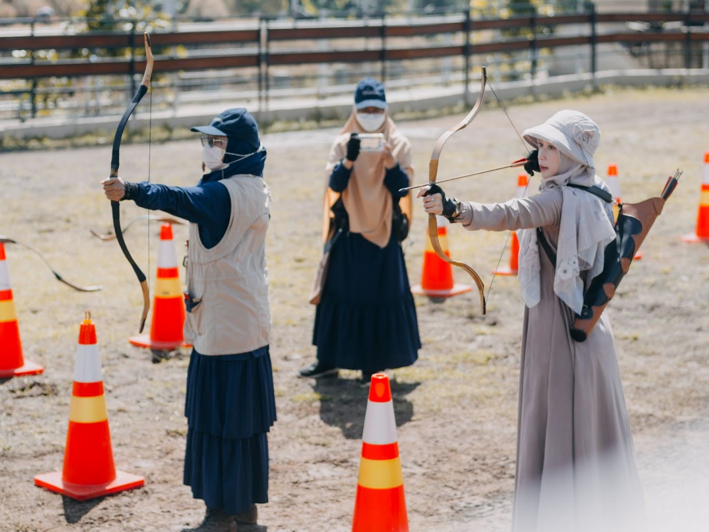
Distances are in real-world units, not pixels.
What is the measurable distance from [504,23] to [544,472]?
61.5ft

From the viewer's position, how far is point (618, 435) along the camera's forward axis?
454 centimetres

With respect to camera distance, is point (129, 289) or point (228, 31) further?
point (228, 31)

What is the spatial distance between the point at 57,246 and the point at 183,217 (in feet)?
20.6

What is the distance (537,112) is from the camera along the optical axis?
63.3ft

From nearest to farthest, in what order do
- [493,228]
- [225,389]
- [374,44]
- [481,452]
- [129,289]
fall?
[493,228], [225,389], [481,452], [129,289], [374,44]

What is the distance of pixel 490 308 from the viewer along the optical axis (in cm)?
917

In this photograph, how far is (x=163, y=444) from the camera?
21.1 feet

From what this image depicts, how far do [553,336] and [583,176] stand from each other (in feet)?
2.15

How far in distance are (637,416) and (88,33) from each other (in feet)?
42.9

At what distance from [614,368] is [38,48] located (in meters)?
14.4

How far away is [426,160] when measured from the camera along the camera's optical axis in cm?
1488

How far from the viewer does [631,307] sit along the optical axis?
9.11 meters

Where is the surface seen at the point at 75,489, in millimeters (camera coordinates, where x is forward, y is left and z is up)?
(5652, 1416, -1134)

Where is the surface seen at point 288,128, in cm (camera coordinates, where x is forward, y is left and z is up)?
(1778, 105, 218)

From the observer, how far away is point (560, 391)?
4.49 meters

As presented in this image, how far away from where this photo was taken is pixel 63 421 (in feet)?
22.1

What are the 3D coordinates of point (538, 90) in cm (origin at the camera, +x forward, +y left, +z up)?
(2194, -362, 345)

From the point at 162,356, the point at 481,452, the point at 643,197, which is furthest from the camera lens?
the point at 643,197

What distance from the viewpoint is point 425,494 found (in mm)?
5742

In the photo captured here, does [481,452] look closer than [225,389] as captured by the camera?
No

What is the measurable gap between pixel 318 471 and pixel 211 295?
1408 millimetres

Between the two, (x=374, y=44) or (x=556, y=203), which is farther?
(x=374, y=44)
